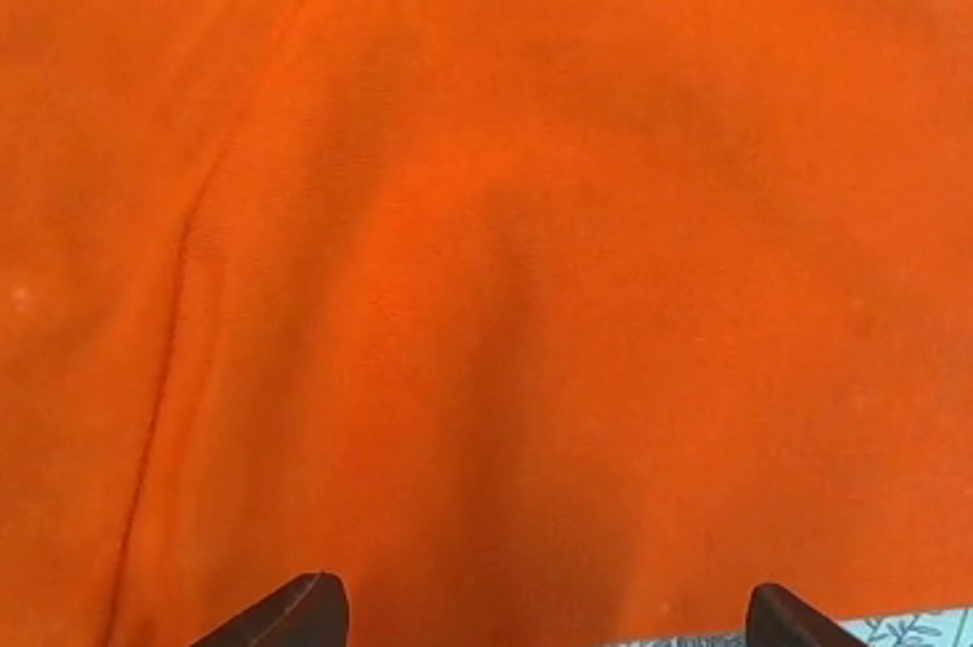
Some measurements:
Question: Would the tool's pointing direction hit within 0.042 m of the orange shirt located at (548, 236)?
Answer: Yep

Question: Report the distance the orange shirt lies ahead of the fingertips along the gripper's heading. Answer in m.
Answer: 0.054

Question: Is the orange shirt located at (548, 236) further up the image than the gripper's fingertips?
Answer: Yep

